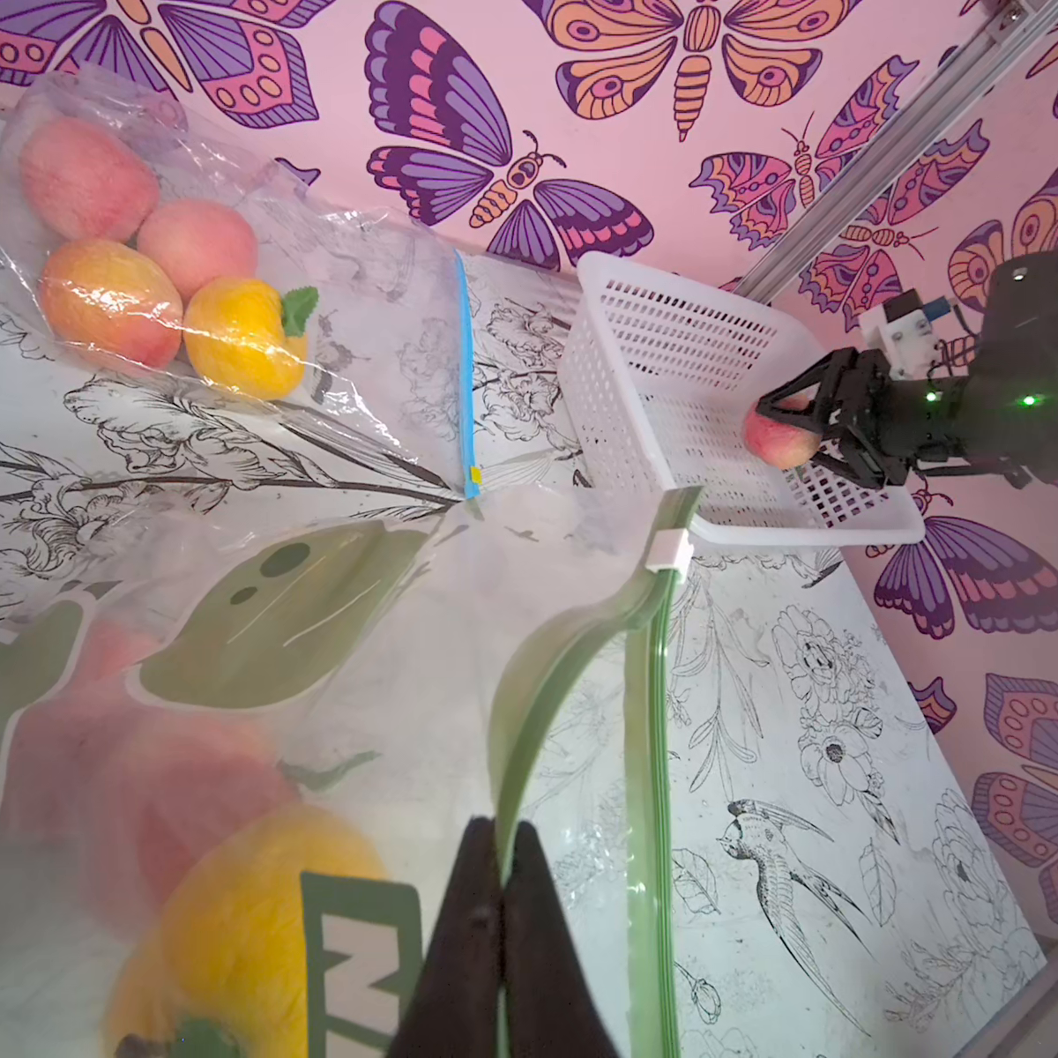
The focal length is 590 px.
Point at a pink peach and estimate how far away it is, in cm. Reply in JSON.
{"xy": [87, 185], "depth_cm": 33.8}
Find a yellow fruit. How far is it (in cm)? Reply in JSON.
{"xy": [234, 314], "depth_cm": 34.7}
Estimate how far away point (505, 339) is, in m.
0.571
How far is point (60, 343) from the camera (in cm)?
32.6
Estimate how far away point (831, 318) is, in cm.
74.5
